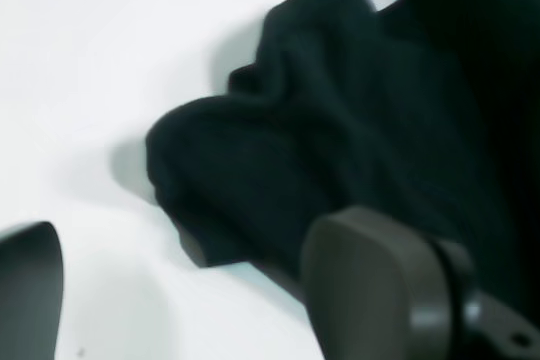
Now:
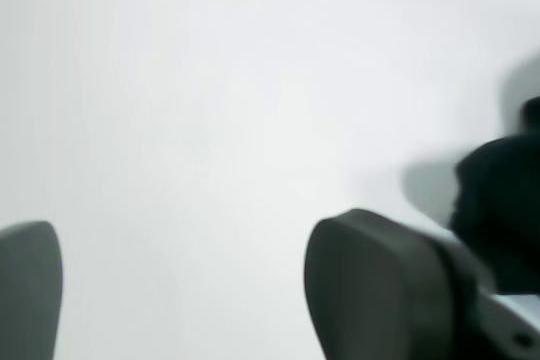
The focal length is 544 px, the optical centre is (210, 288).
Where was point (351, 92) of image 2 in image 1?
[45, 75]
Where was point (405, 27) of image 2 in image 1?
[105, 6]
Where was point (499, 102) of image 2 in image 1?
[200, 74]
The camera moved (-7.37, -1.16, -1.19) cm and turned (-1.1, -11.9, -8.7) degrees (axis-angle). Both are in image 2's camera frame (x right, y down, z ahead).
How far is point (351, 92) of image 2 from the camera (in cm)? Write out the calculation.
In image 1: (45, 75)
Lens distortion: small
With the camera's turn undone = (45, 75) rotated by (1.1, 11.9, 8.7) degrees = (195, 57)
Shift in x = 195 − 351 = -156 px
Pixels from centre = 195 − 210 = -15 px
Depth = (focal length × move right − pixels from centre × move ahead) ÷ shift = (544 × (-7.37) − (-15) × (-1.19)) ÷ (-156) = (-4009.28 − 17.85) ÷ (-156) = -4027.13 ÷ (-156) = 25.8 cm
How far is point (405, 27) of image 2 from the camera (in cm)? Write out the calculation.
In image 1: (105, 6)
Lens distortion: small
With the camera's turn undone = (105, 6) rotated by (1.1, 11.9, 8.7) degrees = (263, -9)
Shift in x = 263 − 405 = -142 px
Pixels from centre = 263 − 210 = 53 px
Depth = (focal length × move right − pixels from centre × move ahead) ÷ shift = (544 × (-7.37) − 53 × (-1.19)) ÷ (-142) = (-4009.28 − (-63.07)) ÷ (-142) = -3946.21 ÷ (-142) = 27.8 cm
